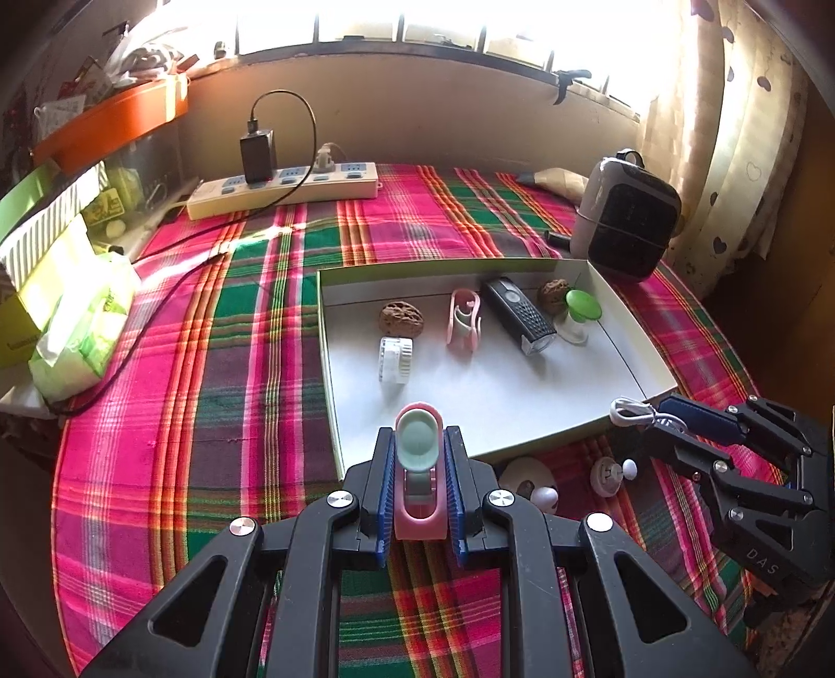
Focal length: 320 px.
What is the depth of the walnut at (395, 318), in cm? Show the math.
True span ≈ 3.0 cm
Edges: (379, 317), (424, 321)
Span in the image = √((424 − 379)² + (321 − 317)²) = 45 px
Depth = focal length × true span ÷ span in the image = 320 × 3.0 ÷ 45 = 21.3 cm
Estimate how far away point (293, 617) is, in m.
0.04
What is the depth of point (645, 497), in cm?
16.4
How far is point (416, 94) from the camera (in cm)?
41.0
